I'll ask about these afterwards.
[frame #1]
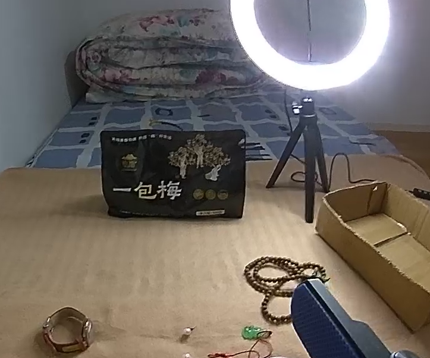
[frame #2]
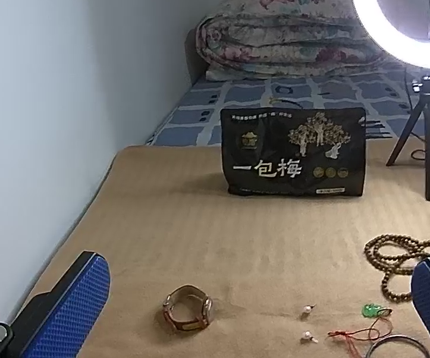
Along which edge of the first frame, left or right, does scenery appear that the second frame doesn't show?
Right

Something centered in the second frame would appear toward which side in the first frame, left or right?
Left

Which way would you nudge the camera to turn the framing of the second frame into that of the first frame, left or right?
Right

